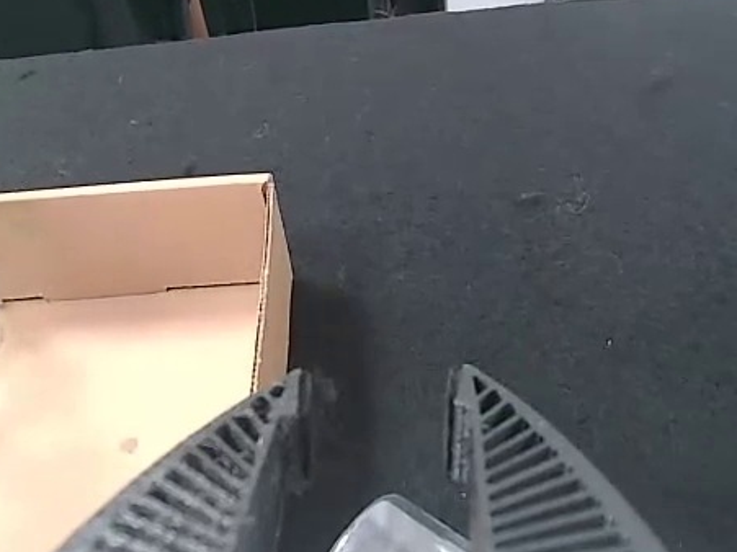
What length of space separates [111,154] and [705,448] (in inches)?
11.42

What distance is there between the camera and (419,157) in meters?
0.340

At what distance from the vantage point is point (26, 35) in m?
0.701

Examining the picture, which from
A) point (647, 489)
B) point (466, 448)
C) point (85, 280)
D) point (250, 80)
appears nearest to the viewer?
point (466, 448)

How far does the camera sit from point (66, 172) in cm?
35.8

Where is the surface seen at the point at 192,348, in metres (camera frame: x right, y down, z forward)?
(-0.065, 0.027, 0.272)

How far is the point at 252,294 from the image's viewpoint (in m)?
0.288

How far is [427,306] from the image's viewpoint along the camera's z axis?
10.90 inches

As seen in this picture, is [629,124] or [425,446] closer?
[425,446]

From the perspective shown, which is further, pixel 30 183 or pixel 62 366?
pixel 30 183

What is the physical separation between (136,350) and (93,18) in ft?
1.860

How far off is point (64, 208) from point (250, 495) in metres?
0.192

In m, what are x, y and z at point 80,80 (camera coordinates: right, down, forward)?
(-0.162, -0.110, 0.417)

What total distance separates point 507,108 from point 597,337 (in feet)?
0.471

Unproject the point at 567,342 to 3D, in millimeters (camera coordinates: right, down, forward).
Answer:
(70, 23, 260)

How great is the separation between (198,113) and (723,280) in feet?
0.848

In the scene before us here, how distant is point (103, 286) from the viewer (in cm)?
29.1

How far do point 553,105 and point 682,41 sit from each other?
87mm

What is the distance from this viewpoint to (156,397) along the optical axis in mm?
259

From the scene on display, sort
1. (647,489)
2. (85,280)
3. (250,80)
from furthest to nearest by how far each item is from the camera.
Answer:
1. (250,80)
2. (85,280)
3. (647,489)

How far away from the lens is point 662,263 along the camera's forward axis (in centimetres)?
28.0

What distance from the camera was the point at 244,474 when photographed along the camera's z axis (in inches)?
4.15
